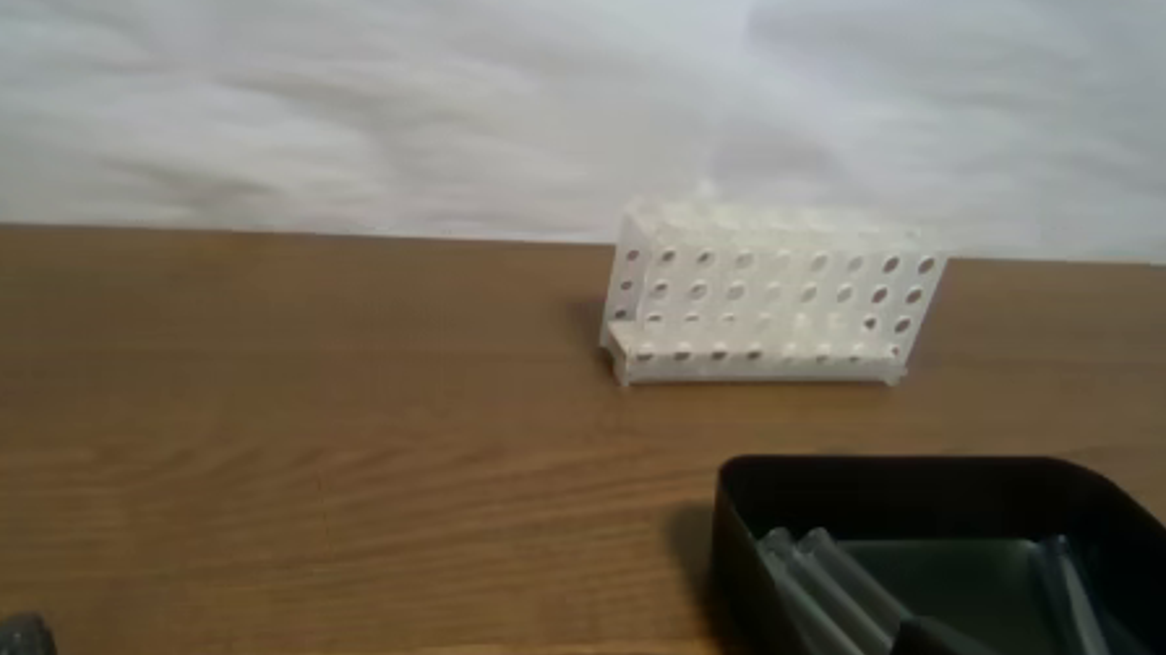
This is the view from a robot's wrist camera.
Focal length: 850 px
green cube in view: no
